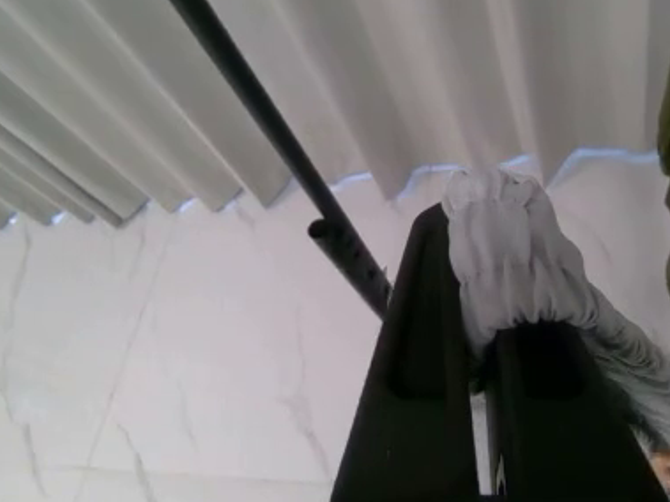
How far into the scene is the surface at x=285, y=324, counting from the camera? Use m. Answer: Estimated at 1.48 metres.
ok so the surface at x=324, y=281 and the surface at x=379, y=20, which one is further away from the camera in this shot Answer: The surface at x=324, y=281 lies farther out.
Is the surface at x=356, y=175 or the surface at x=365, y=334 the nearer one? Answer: The closer one is the surface at x=365, y=334.
